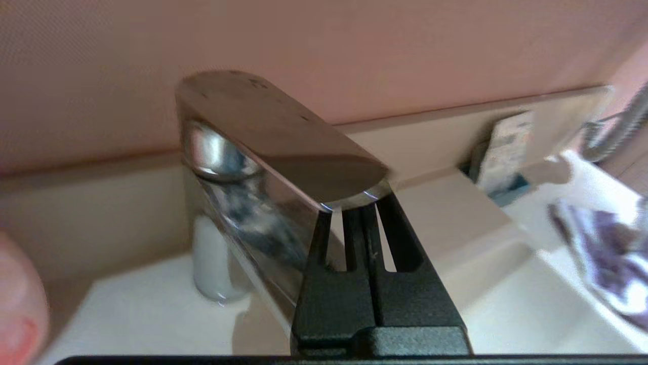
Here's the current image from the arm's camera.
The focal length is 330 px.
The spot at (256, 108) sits 4.7 in from the camera.
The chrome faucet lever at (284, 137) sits 4.2 in from the camera.
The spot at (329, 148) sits 4.1 in from the camera.
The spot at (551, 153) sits 21.7 in from the camera.
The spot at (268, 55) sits 8.2 in from the camera.
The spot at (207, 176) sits 5.4 in from the camera.
